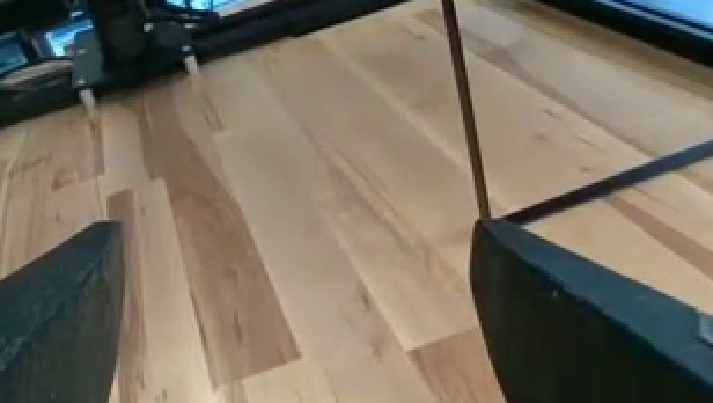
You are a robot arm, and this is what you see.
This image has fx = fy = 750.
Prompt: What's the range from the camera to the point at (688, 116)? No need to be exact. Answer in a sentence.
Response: The distance from the camera to the point at (688, 116) is 19 in.

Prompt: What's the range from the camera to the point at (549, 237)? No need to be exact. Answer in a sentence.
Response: The distance from the camera to the point at (549, 237) is 16 in.

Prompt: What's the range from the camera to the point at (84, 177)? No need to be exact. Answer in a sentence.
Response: The distance from the camera to the point at (84, 177) is 22 in.

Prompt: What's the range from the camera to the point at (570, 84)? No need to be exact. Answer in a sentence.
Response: The distance from the camera to the point at (570, 84) is 21 in.

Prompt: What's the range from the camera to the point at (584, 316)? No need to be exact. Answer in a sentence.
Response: The distance from the camera to the point at (584, 316) is 3 in.

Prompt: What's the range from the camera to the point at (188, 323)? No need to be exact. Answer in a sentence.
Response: The distance from the camera to the point at (188, 323) is 16 in.

